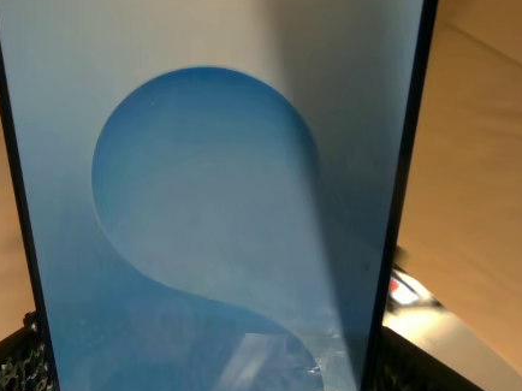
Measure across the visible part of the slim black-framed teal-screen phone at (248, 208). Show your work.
Actual size ≈ 7.5 cm
Endpoints: (18, 208), (401, 208)
Size in pixels = 401 − 18 = 383 px
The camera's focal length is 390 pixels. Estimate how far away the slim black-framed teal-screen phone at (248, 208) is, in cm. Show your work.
Distance = focal length × actual size / size in pixels = 390 × 7.5 / 383 = 7.6 cm
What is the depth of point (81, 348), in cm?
8.6
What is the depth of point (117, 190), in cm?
7.7
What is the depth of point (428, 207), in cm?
75.9
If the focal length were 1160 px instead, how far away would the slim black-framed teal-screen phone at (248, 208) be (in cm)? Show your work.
Distance = focal length × actual size / size in pixels = 1160 × 7.5 / 383 = 22.7 cm
